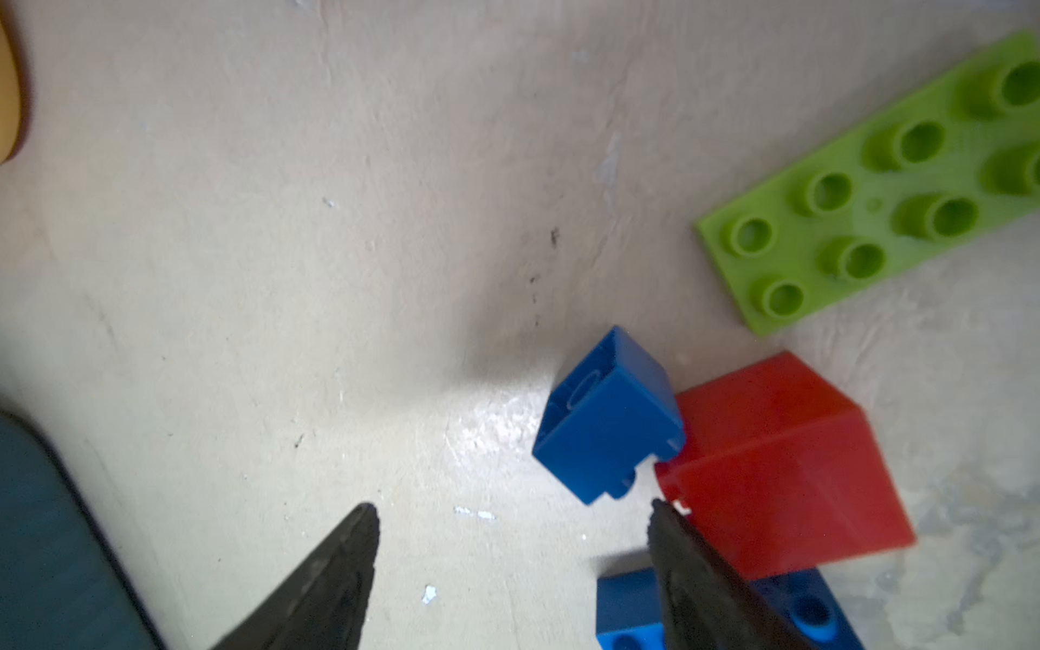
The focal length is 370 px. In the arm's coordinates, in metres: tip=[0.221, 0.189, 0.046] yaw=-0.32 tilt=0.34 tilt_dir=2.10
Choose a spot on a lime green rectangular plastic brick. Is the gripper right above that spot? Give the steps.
Lime green rectangular plastic brick: at (929, 174)
Spot straight below the gripper: (541, 452)
Offset right in the picture: about 0.084 m
Offset up in the picture: about 0.083 m
Picture right, in the arm's axes = (cos(yaw), sin(yaw)) = (cos(-0.32), sin(-0.32)) = (0.949, -0.315)
Picture up, in the arm's axes = (-sin(yaw), cos(yaw)) = (0.315, 0.949)
Move = offset right * picture right + offset up * picture up = 0.084 * (0.949, -0.315) + 0.083 * (0.315, 0.949) = (0.106, 0.052) m
Goal = tip + move = (0.221, 0.189) + (0.106, 0.052) = (0.327, 0.241) m
Length of the move = sqrt(0.106^2 + 0.052^2) = 0.118 m
Lined up (within 0.02 m)? 0.118 >= 0.02, so no
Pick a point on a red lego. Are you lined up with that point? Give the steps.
Red lego: at (778, 475)
Spot straight below the gripper: (541, 452)
Offset right in the picture: about 0.058 m
Offset up in the picture: about 0.023 m (measured in the arm's xy plane; from this camera angle, the point appears below the landing spot)
Picture right, in the arm's axes = (cos(yaw), sin(yaw)) = (cos(-0.32), sin(-0.32)) = (0.949, -0.315)
Picture up, in the arm's axes = (-sin(yaw), cos(yaw)) = (0.315, 0.949)
Move = offset right * picture right + offset up * picture up = 0.058 * (0.949, -0.315) + 0.023 * (0.315, 0.949) = (0.062, 0.004) m
Goal = tip + move = (0.221, 0.189) + (0.062, 0.004) = (0.283, 0.193) m
Length of the move = sqrt(0.062^2 + 0.004^2) = 0.062 m
Lined up (within 0.02 m)? 0.062 >= 0.02, so no
